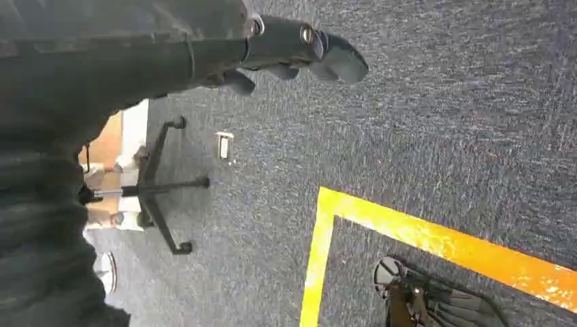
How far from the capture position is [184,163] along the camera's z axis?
3.877ft

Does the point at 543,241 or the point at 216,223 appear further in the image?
the point at 216,223

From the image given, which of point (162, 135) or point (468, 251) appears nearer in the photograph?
point (468, 251)

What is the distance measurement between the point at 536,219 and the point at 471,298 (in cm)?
15.6

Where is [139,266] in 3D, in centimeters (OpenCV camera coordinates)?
(-77.9, 52.9, 153.7)

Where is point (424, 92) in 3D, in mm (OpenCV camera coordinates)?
(249, -134, 535)

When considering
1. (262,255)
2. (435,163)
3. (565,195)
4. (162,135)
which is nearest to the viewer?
(565,195)

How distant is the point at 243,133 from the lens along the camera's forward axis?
2.995 ft

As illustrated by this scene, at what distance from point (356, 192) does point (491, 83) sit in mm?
311

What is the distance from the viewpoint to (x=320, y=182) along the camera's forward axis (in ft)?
2.327

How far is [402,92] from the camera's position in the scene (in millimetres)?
564

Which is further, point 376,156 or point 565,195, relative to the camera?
point 376,156

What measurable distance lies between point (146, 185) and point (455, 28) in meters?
1.058

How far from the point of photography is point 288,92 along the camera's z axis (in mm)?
774

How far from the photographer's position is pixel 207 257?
1073mm

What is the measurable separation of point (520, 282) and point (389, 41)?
46.7cm

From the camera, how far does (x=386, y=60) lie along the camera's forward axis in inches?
23.02

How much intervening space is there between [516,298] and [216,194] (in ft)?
2.753

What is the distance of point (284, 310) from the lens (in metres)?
0.795

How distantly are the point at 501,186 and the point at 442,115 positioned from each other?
0.484ft

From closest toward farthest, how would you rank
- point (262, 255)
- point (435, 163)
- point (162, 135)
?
point (435, 163), point (262, 255), point (162, 135)

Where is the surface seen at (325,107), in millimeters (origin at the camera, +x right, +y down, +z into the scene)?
(88, -135, 691)

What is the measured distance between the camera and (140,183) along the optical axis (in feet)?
3.638
